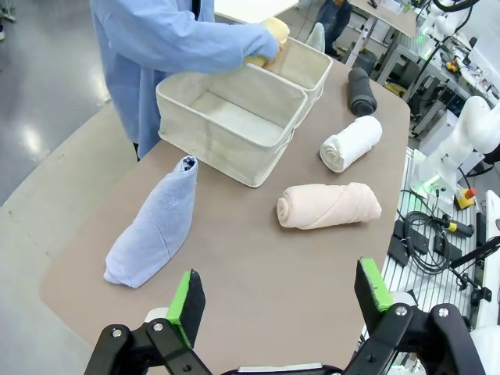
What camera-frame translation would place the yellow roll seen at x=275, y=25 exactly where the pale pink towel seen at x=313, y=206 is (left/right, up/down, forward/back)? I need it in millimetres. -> 57 right; 470 down; 117 back
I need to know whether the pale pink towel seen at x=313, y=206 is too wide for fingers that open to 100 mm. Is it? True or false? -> false
